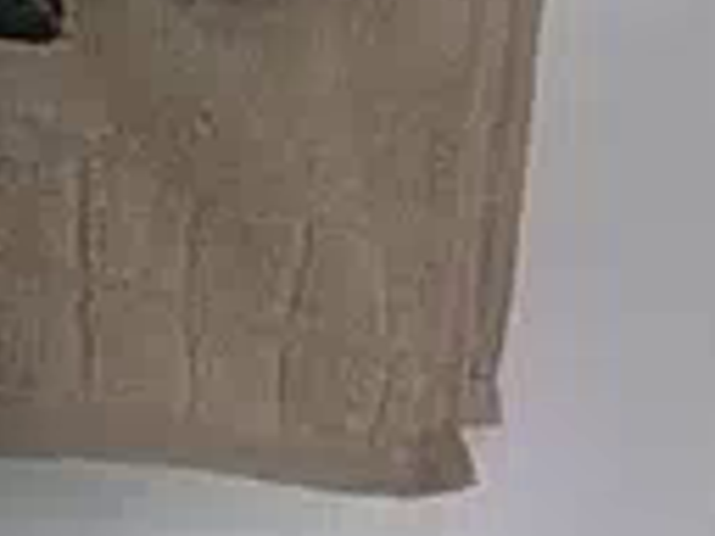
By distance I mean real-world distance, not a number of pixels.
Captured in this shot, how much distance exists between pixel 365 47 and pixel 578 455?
164 millimetres

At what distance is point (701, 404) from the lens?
0.45 metres

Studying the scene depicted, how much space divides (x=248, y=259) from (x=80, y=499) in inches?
2.91

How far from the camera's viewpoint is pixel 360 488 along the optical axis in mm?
312

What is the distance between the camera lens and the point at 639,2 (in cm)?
40.9

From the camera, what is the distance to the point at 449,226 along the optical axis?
0.34m

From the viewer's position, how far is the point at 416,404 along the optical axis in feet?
1.09

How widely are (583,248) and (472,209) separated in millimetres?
71

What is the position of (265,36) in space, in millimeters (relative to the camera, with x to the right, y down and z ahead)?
(-21, -57, 312)

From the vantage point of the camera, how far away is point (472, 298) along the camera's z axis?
351mm

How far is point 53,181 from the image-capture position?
281 millimetres

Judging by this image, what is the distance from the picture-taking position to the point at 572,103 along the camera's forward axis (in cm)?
39.5

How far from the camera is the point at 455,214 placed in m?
0.34

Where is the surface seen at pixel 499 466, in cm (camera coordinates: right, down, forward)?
(4.7, 6.5, 39.0)

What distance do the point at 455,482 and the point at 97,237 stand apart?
0.11 m

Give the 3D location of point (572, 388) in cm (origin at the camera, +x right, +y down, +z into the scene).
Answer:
(7.4, 4.1, 40.7)
